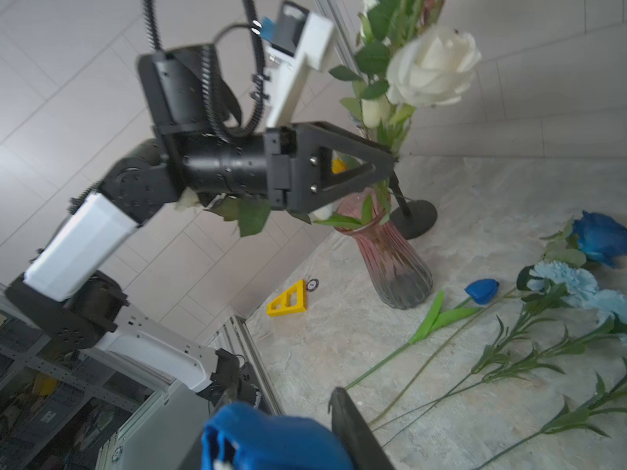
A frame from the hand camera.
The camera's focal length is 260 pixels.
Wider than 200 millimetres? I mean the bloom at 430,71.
No.

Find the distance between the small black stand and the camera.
634 millimetres.

